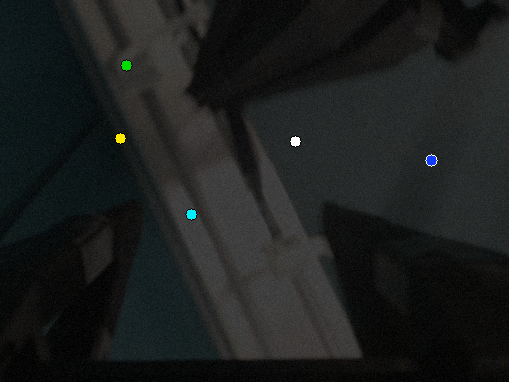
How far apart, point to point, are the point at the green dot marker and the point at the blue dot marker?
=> 8.3 in
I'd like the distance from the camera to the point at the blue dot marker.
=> Maybe 13.2 in.
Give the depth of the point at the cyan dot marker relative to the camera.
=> Close to 9.1 in.
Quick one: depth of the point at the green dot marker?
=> The point at the green dot marker sits about 9.0 in away.
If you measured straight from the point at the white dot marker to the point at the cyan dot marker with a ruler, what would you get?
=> Around 3.7 in.
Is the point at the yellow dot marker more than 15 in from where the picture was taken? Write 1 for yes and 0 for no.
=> 0
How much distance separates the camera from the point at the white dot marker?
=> I'd say 11.8 in.
